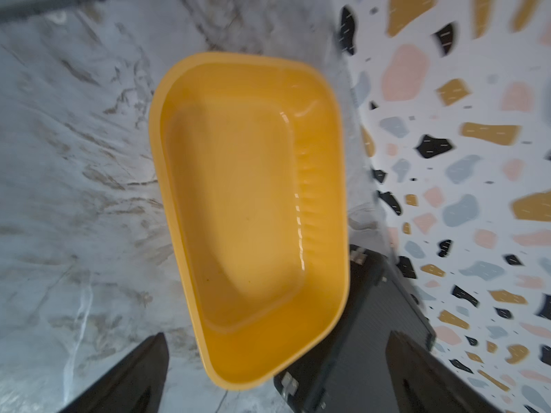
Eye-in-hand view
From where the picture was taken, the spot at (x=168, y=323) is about 210 mm away.
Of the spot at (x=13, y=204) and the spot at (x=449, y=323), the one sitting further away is the spot at (x=449, y=323).
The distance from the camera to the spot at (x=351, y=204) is 340 mm.
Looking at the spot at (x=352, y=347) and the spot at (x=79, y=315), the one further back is the spot at (x=352, y=347).
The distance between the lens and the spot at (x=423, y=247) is 395 mm.
